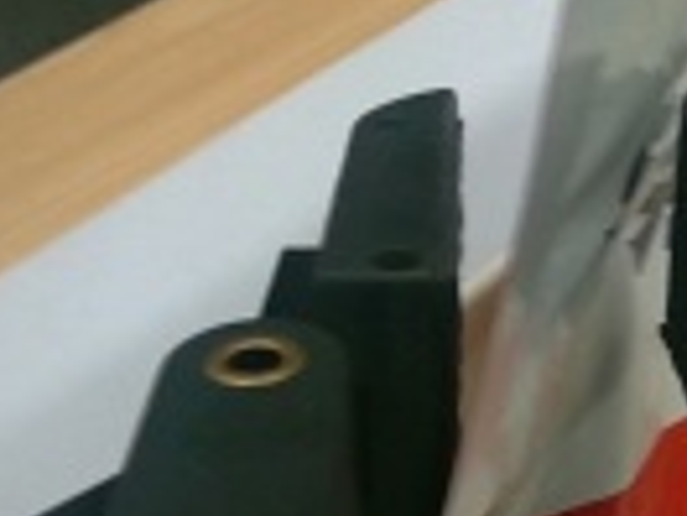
Tell me the distance between the camera and the point at x=543, y=54. Report lengths in cm.
Answer: 31.8 cm
What is the direct line distance between the point at x=65, y=341 and the point at x=189, y=419 in cm?
Answer: 20.7 cm
Compared to the point at x=65, y=341, how much farther from the lens is the point at x=543, y=33 in cm?
Answer: 5.3 cm
Of the point at x=189, y=226 and the point at x=382, y=388, which sits deeper in the scene?
Answer: the point at x=189, y=226
Quick one: depth of the point at x=247, y=310 in cm?
Answer: 27.0 cm
how far away is the point at x=189, y=419 from the camera in this shot
Report lengths in cm.
Answer: 7.3 cm
